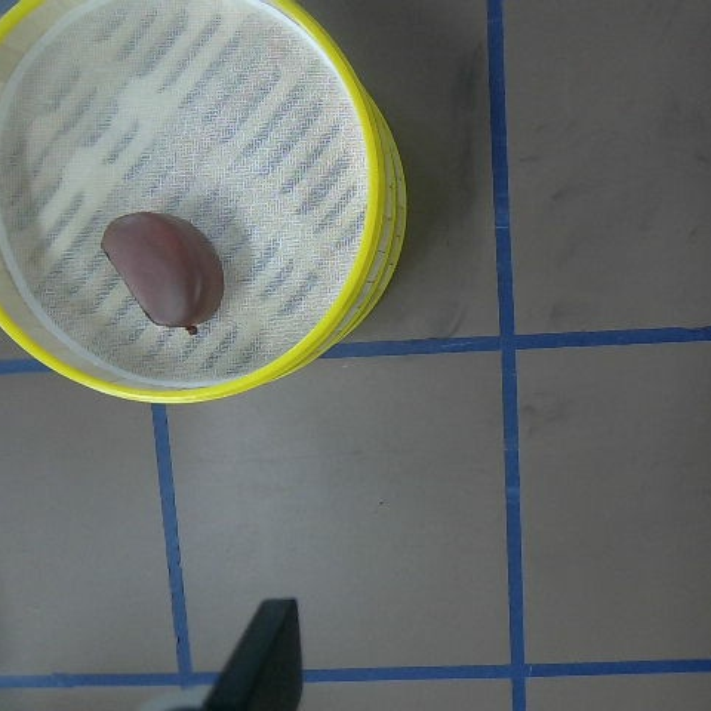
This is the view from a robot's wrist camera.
can u tell if the dark reddish-brown bun @ column 163, row 268 is left or right of gripper
=> left
How far forward of the tool tip is the dark reddish-brown bun @ column 163, row 268, along the tool axis (mm)? Number only.
=> 195
